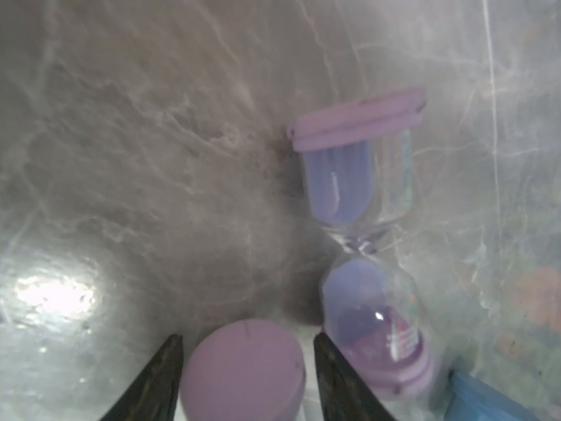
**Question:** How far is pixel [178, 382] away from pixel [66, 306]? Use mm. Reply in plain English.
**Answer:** ~46 millimetres

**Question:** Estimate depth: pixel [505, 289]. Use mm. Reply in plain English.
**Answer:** It's about 201 millimetres away.

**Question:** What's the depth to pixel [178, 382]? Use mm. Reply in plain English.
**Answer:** Roughly 80 millimetres.

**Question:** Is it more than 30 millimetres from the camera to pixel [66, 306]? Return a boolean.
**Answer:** True

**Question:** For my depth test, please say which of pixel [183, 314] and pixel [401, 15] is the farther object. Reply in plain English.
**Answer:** I'd go with pixel [401, 15].

